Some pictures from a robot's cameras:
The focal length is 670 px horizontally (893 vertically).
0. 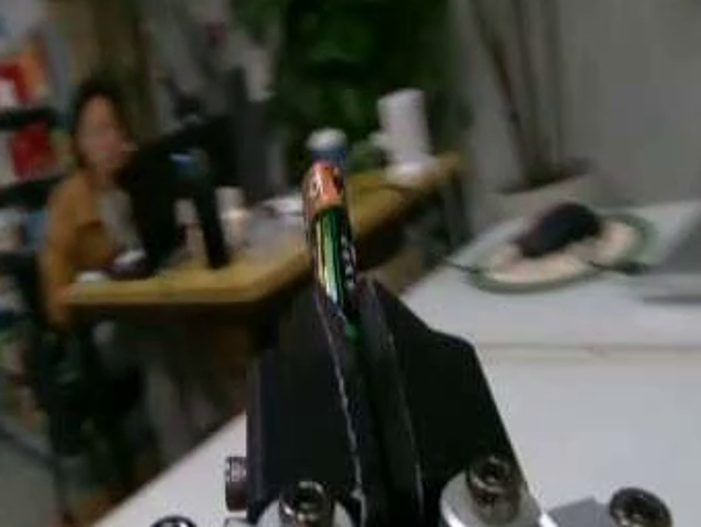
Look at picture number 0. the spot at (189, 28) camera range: 3.54 meters
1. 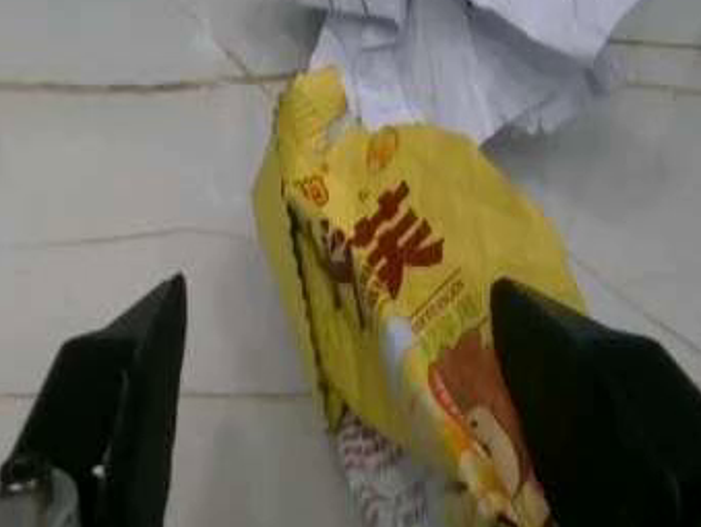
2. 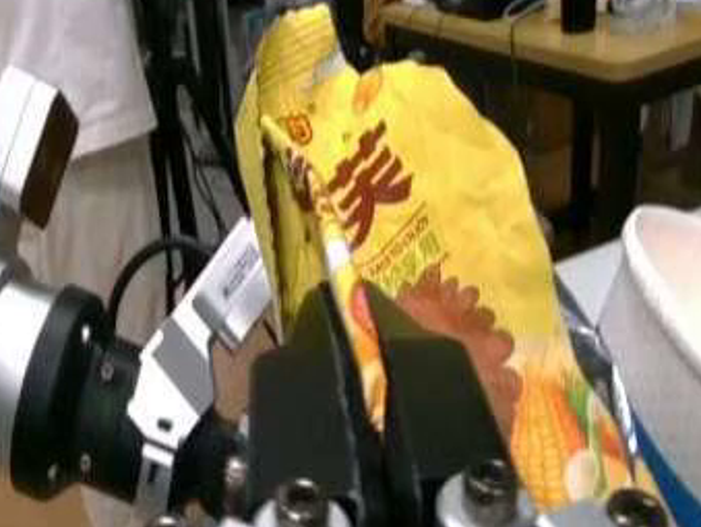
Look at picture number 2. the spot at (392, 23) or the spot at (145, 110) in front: the spot at (145, 110)
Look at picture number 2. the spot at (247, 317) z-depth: 0.27 meters
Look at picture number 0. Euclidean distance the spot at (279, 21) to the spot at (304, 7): 0.13 meters
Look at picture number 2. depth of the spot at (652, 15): 1.39 meters
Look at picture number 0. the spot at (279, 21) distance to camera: 2.79 meters
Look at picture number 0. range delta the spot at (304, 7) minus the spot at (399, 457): 2.62 meters
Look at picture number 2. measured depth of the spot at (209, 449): 0.26 meters
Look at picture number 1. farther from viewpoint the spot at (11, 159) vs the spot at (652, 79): the spot at (652, 79)
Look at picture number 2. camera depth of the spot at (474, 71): 1.71 meters
